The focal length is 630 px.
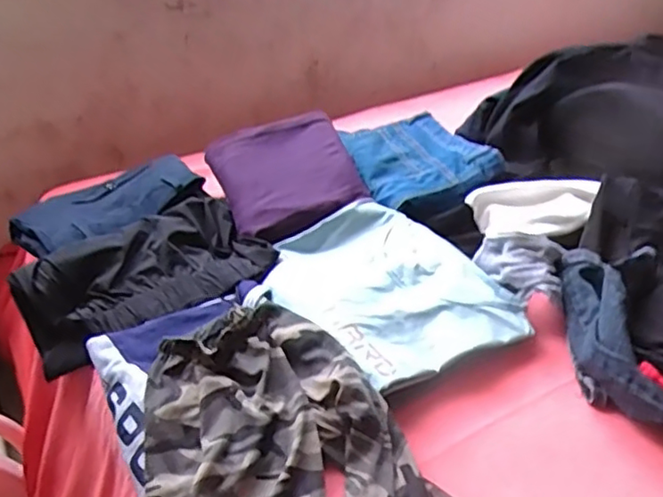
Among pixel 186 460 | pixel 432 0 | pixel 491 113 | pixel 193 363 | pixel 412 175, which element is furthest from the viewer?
pixel 432 0

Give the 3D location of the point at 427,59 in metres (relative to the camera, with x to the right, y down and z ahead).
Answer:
(0.223, -0.441, 1.468)

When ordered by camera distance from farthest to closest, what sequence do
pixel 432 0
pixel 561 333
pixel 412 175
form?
pixel 432 0, pixel 412 175, pixel 561 333

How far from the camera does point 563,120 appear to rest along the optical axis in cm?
97.3

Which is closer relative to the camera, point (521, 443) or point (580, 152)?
point (521, 443)

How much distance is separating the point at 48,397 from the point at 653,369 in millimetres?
693

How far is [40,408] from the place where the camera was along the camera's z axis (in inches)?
31.31

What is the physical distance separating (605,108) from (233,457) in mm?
743

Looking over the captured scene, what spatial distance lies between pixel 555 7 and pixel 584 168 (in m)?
0.722

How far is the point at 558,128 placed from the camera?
3.189 feet

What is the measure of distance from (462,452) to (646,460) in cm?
18.0

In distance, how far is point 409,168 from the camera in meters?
0.962

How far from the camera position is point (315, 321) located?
69.5 cm

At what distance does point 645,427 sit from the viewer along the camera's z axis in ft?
2.105

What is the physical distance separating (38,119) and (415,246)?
0.645m

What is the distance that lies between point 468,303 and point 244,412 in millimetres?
292

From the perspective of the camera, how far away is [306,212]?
0.837 m

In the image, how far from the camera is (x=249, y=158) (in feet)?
2.952

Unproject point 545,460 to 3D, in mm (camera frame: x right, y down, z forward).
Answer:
(210, 208, 618)

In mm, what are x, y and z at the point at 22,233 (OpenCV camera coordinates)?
(-413, -20, 844)

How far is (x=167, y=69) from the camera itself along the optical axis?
43.96 inches

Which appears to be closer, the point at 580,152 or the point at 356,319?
the point at 356,319

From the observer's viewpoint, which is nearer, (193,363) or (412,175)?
(193,363)
